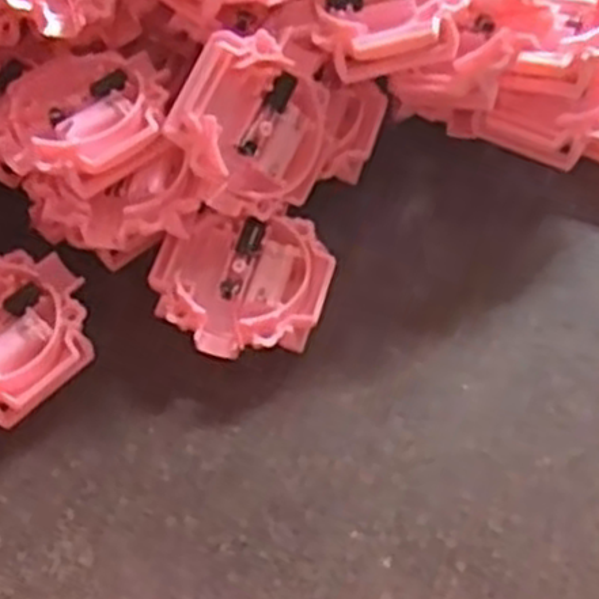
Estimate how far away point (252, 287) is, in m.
0.29
